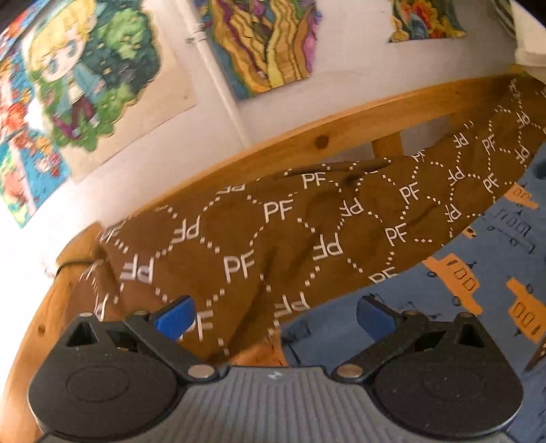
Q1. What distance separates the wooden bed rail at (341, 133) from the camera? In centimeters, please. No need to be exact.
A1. 33 cm

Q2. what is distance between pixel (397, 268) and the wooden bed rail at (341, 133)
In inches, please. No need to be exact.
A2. 8 in

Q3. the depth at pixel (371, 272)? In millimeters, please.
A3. 241 mm

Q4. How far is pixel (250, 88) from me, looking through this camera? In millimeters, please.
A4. 331 mm

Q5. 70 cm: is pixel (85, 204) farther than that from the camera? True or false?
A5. false

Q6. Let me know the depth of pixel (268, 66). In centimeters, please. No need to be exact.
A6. 32 cm

